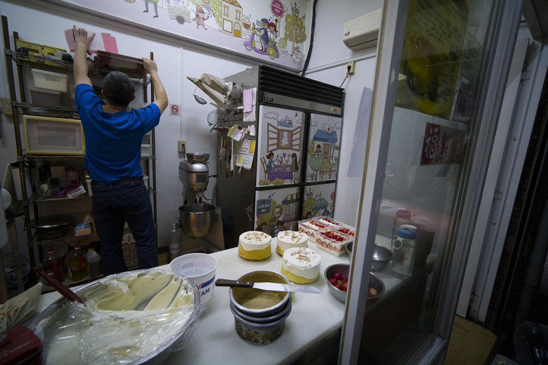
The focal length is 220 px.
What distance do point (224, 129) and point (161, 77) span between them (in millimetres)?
785

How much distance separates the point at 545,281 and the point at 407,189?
103 inches

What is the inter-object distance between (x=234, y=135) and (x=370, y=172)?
180 cm

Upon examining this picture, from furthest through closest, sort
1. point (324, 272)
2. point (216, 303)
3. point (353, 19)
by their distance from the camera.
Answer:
point (353, 19) → point (324, 272) → point (216, 303)

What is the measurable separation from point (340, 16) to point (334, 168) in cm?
180

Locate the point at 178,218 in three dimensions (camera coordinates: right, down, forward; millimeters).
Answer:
(-1007, 377, 2344)

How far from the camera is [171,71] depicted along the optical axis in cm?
225

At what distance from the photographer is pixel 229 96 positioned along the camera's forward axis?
206 cm

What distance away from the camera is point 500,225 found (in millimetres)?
1577

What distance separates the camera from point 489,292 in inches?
64.9

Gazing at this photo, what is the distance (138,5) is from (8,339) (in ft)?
8.41

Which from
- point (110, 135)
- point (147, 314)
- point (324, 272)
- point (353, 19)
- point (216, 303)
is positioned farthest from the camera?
point (353, 19)

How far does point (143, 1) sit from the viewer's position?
1963mm

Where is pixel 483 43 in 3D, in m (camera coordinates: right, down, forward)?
(0.82, -0.55, 0.87)

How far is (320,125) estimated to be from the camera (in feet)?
7.88

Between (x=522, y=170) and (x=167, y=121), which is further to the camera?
(x=167, y=121)

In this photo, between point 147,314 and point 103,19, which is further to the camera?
point 103,19

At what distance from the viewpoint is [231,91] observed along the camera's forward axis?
2.03 meters

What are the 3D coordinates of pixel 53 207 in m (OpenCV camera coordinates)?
(-1.89, 0.21, 1.90)

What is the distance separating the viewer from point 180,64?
7.48ft

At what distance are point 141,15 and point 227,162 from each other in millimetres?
1503

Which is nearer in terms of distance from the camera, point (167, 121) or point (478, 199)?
point (478, 199)

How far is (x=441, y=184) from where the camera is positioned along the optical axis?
0.92 m
